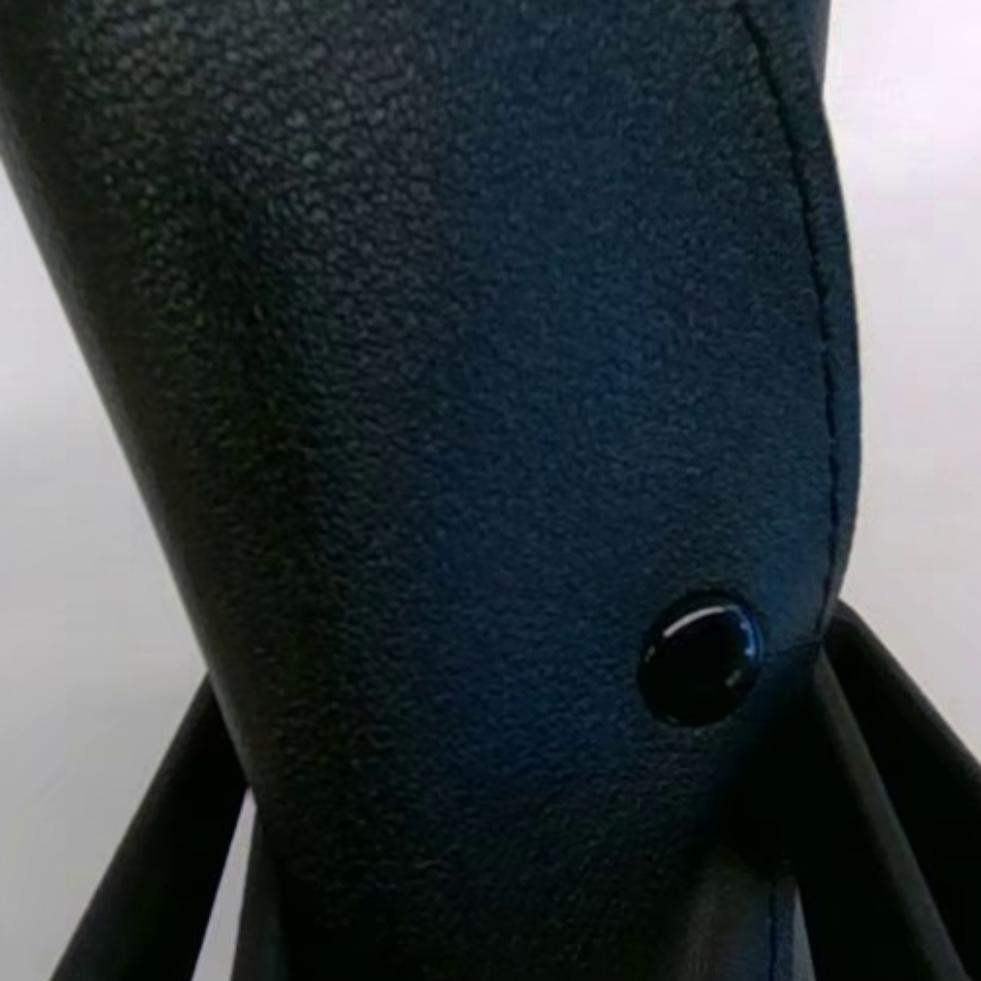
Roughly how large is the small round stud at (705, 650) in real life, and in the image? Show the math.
Real size ≈ 1.2 cm
Edge pixels: (672, 726), (729, 597)
Apparent size = √((729 − 672)² + (726 − 597)²) = 141 px
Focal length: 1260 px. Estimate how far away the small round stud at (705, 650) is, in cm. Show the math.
Distance = focal length × real size / apparent size = 1260 × 1.2 / 141 = 10.7 cm
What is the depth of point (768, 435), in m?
0.10
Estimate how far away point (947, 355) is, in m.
0.21
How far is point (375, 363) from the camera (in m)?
0.08
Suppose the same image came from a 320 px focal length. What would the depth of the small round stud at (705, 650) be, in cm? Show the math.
Distance = focal length × real size / apparent size = 320 × 1.2 / 141 = 2.7 cm
